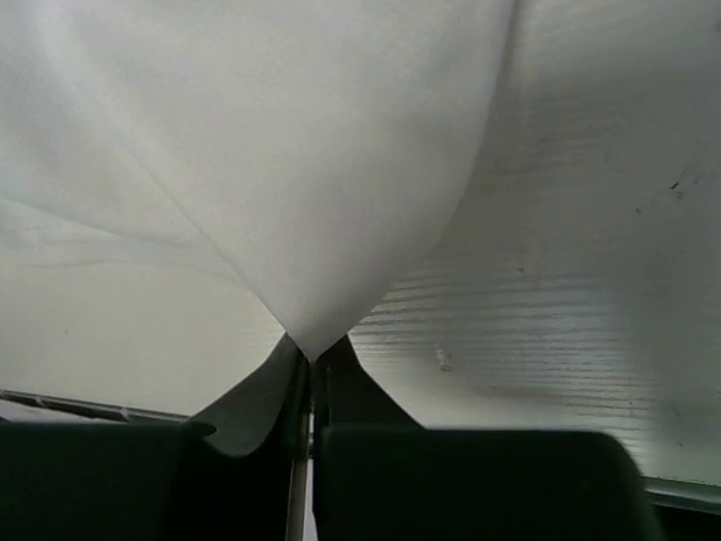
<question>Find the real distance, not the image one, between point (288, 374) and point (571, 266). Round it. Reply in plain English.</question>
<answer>I get 0.06 metres.</answer>
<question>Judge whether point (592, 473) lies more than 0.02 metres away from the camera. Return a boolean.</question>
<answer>True</answer>
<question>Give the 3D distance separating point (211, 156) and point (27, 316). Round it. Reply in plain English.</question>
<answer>0.18 metres</answer>
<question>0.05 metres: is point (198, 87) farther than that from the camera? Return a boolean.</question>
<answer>True</answer>
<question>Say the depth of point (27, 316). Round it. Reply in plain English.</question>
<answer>Point (27, 316) sits about 0.25 metres away.</answer>
